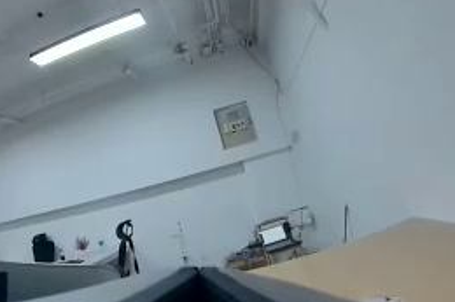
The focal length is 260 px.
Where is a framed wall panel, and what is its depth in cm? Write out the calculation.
Location: (235, 123)
Opposite edges: (229, 105), (240, 145)
Apparent size = √((240 − 229)² + (145 − 105)²) = 41 px
True size ≈ 56.0 cm
Distance from the camera = focal length × true size ÷ apparent size = 260 × 56.0 ÷ 41 = 355.1 cm
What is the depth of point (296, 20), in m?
2.064
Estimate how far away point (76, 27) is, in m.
2.803
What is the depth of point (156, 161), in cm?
357.0
